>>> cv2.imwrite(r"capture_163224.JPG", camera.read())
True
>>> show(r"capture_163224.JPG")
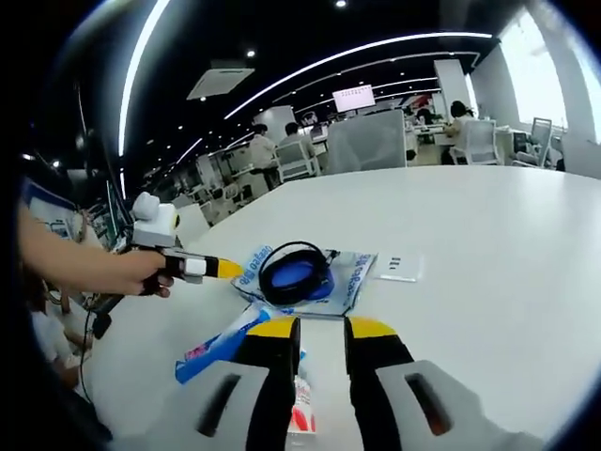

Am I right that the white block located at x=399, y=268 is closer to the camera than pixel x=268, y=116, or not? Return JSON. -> {"value": true}
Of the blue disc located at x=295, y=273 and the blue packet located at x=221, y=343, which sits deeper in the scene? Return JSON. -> {"value": "blue disc"}
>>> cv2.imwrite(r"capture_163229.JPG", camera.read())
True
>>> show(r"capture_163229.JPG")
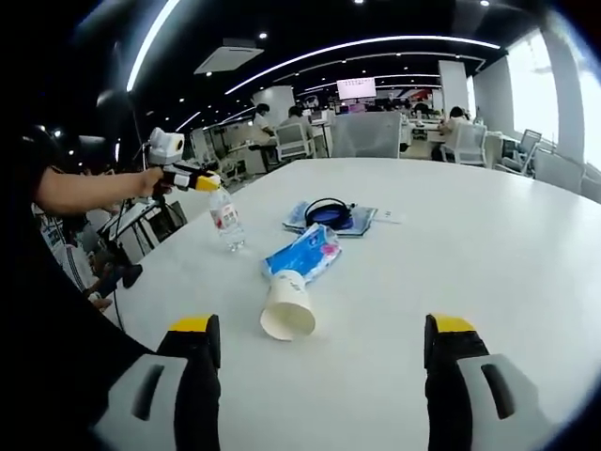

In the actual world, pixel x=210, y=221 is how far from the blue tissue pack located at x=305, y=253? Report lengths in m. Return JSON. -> {"value_m": 0.481}
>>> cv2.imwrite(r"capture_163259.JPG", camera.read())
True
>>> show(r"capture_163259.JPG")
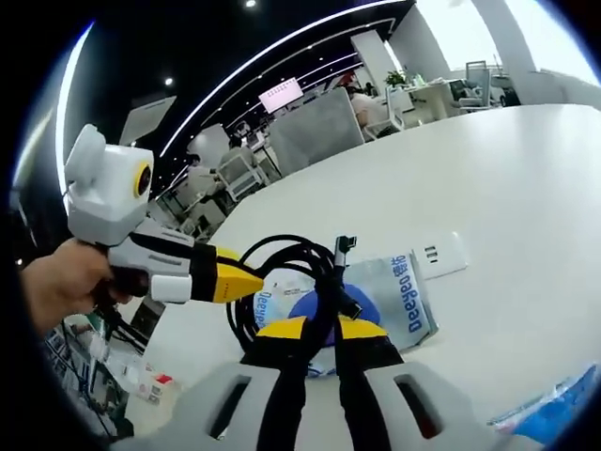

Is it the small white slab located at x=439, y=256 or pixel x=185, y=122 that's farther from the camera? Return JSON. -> {"value": "pixel x=185, y=122"}
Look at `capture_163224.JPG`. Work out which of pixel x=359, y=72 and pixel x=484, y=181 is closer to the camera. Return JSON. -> {"value": "pixel x=484, y=181"}
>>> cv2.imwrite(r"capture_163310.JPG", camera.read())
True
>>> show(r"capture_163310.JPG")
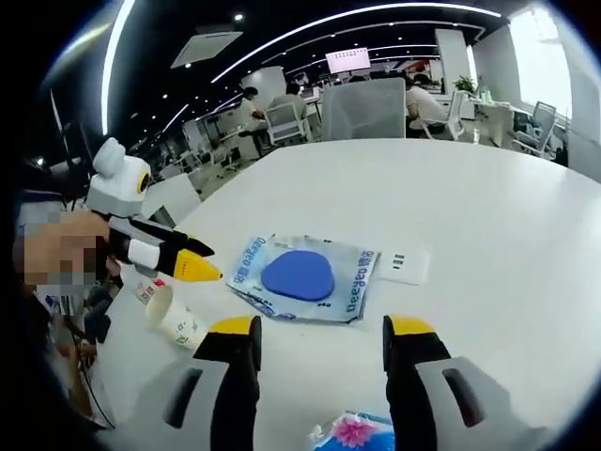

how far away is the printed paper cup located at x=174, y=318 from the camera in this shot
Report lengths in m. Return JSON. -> {"value_m": 0.187}
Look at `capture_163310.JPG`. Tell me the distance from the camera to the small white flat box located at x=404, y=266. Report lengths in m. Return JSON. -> {"value_m": 0.252}
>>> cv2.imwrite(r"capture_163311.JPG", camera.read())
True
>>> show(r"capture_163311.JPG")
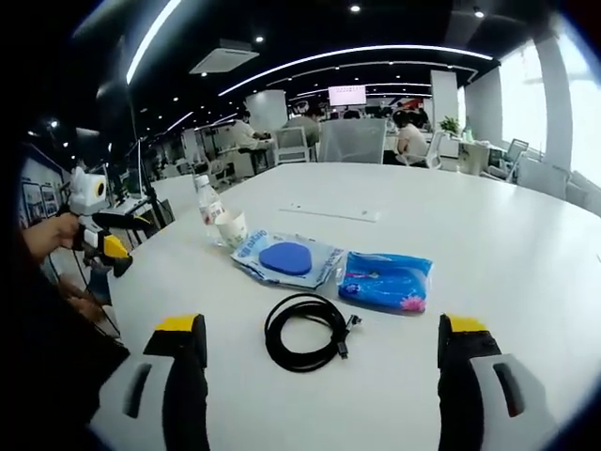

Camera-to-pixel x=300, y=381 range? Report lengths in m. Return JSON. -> {"value_m": 0.192}
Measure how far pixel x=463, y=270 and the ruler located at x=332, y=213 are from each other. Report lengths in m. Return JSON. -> {"value_m": 0.368}
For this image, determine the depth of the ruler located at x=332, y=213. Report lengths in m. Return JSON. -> {"value_m": 0.555}
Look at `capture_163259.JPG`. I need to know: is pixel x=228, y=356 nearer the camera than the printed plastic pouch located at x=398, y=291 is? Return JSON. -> {"value": false}
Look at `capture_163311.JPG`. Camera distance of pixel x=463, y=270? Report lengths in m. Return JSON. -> {"value_m": 0.301}
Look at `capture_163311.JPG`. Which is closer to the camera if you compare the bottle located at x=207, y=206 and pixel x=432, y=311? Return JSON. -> {"value": "pixel x=432, y=311"}
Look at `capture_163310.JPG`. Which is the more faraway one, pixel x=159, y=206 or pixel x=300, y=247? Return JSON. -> {"value": "pixel x=159, y=206"}
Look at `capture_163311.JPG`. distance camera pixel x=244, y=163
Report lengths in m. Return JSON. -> {"value_m": 4.186}
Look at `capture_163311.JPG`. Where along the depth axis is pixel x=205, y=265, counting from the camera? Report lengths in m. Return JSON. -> {"value_m": 0.413}
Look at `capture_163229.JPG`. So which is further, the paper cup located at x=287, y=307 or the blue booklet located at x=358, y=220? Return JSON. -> {"value": "blue booklet"}
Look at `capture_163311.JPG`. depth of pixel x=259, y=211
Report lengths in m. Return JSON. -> {"value_m": 0.627}
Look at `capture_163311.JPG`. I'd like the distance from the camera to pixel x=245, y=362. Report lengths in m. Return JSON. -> {"value_m": 0.215}
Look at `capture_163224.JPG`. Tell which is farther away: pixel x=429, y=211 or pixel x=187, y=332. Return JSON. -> {"value": "pixel x=429, y=211"}
